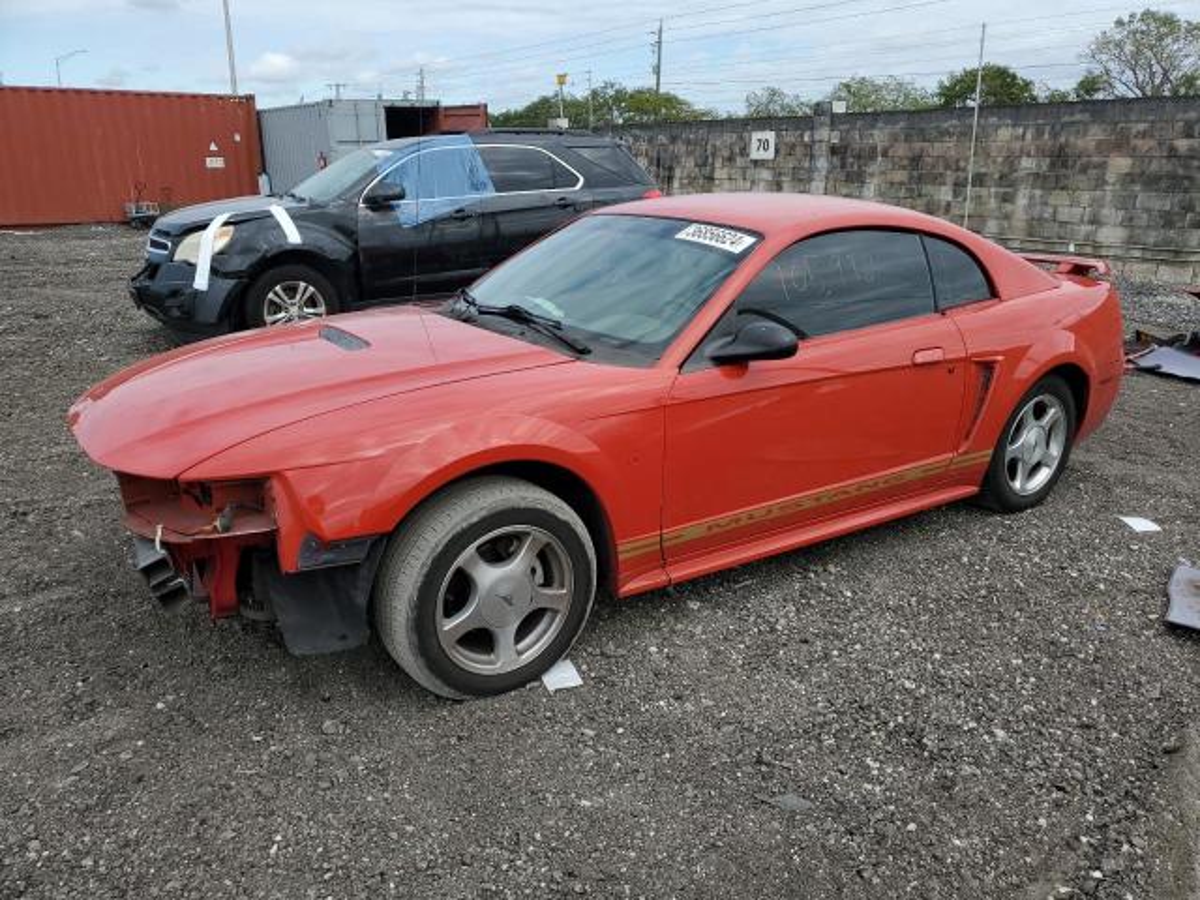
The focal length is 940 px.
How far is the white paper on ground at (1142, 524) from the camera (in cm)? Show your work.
Edge pixels: (1120, 521), (1160, 526)
Real size: about 19.4 cm
Size in the image = sqrt((1160 - 1120)^2 + (526 - 521)^2) = 40 px
Depth = focal length * real size / size in the image = 940 * 19.4 / 40 = 455.9 cm
